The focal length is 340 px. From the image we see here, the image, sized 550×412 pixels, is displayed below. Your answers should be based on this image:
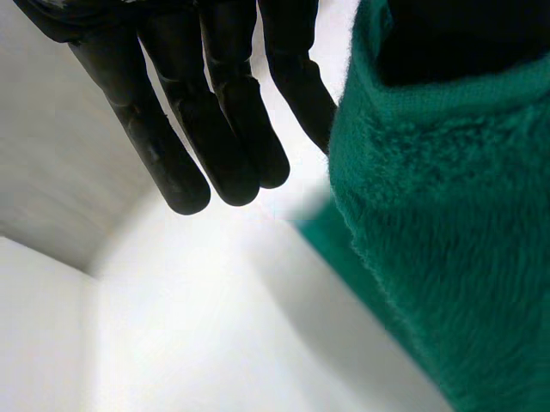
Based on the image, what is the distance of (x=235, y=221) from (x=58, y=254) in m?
0.396

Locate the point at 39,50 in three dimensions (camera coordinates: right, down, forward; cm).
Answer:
(-34.0, -22.9, 48.1)

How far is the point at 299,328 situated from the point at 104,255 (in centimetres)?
47.6

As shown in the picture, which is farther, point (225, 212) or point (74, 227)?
point (74, 227)

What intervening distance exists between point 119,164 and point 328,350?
0.496 metres

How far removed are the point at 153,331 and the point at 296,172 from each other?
0.243 metres

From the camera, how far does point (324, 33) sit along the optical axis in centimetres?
53.6

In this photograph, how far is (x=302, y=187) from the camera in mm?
363

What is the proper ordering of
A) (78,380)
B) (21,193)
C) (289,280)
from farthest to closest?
(21,193)
(78,380)
(289,280)

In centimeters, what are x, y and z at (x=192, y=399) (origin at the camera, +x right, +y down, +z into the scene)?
(-7.2, 16.7, 29.2)

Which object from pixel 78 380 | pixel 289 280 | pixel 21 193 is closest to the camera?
pixel 289 280

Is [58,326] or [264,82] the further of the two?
[264,82]

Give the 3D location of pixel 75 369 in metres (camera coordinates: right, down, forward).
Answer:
(-0.252, 0.202, 0.419)

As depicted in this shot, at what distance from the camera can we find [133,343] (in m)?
0.392

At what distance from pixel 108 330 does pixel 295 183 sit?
0.317 metres

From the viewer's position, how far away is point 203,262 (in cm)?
39.7

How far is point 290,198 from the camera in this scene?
36.4 cm

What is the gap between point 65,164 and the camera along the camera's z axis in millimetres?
550

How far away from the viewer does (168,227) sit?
1.652 feet

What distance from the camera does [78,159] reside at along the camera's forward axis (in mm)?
555

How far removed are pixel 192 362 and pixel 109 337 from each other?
181mm

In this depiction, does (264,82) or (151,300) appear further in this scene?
(264,82)

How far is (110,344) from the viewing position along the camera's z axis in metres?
0.422
